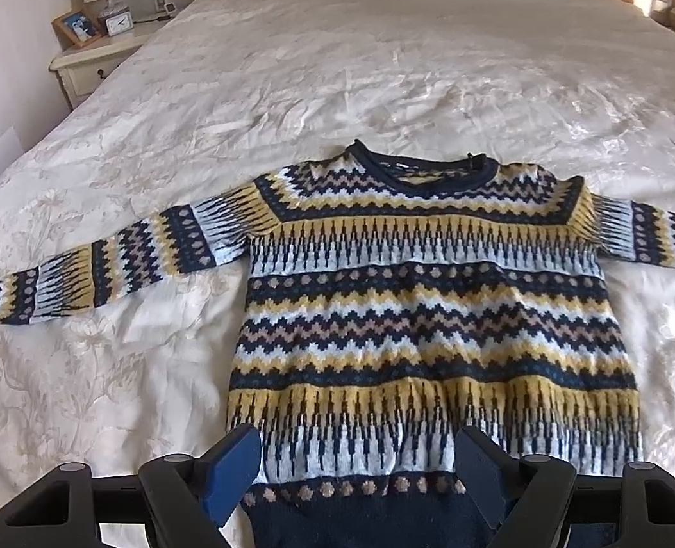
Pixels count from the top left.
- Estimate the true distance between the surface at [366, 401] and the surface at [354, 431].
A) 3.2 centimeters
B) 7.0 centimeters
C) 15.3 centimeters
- A) 3.2 centimeters
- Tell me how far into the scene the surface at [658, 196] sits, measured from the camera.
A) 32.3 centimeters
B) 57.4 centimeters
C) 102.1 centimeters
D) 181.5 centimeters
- B) 57.4 centimeters
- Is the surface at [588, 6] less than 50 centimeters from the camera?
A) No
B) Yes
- A) No
